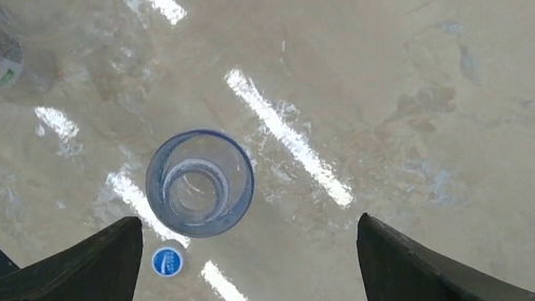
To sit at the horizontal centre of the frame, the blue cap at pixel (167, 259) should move right.
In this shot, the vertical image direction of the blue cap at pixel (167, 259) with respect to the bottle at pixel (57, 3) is down.
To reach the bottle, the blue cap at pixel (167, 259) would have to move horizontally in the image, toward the left.
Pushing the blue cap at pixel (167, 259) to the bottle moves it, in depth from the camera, closer
